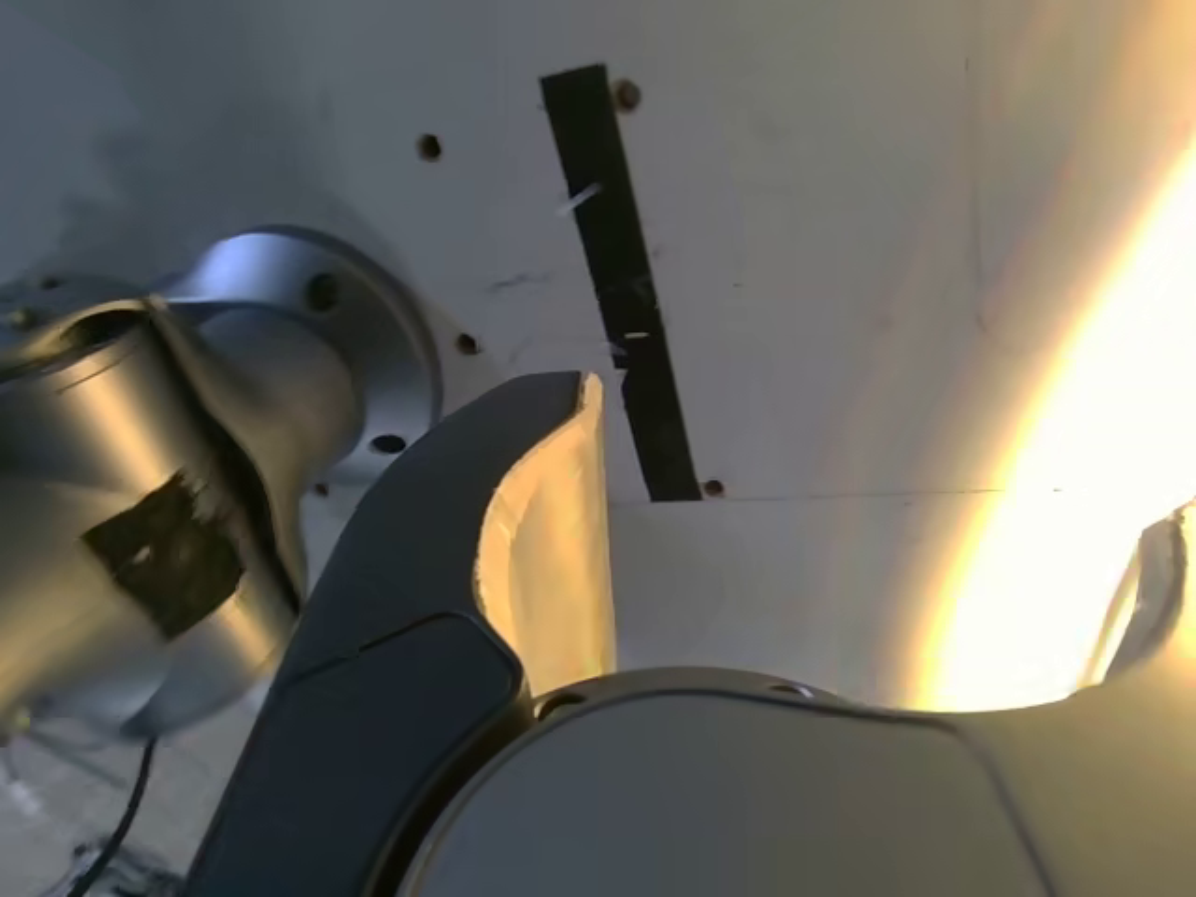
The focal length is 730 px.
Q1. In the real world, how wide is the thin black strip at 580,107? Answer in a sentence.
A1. A gripper closing on the thin black strip at 580,107 needs an opening of about 1.9 cm.

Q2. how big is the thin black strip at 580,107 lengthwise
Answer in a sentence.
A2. The object referred to as the thin black strip at 580,107 is roughly 14.9 cm long.

